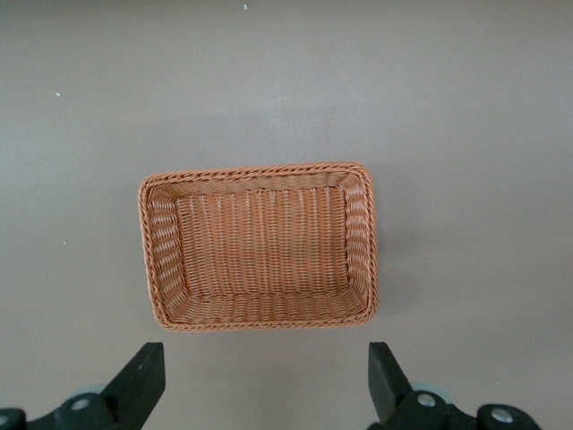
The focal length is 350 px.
In the photo, does the brown basket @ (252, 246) appear to the left of the hand? Yes or no?
Yes
Estimate the distance between the camera and the brown basket. Tell me briefly.
Roughly 56.7 cm from the viewpoint.
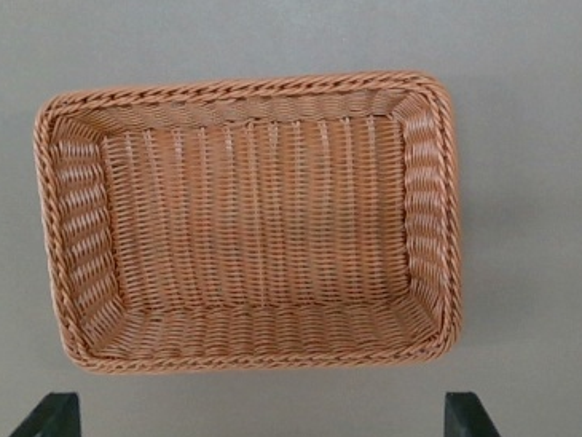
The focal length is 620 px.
In the photo, does the brown basket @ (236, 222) appear to the left of the hand? Yes or no?
Yes
Estimate the distance between the camera and the brown basket. Tell me briefly.
Roughly 56.7 cm from the viewpoint.
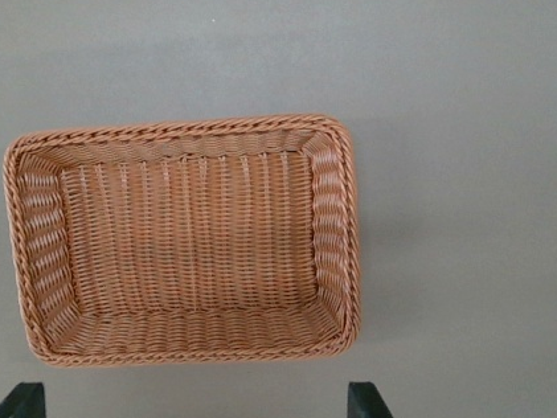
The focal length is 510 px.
In the photo, does the brown basket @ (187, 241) appear to the left of the hand? Yes or no?
Yes
Estimate the distance between the camera and the brown basket. Tell me briefly.
Roughly 56.4 cm from the viewpoint.
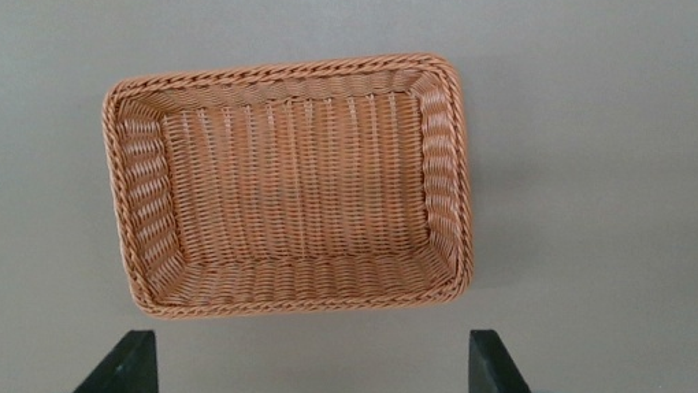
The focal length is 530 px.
In the photo, does the brown basket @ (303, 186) appear to the left of the hand? Yes or no?
Yes
Estimate the distance between the camera and the brown basket. Tell me briefly.
Roughly 56.6 cm from the viewpoint.
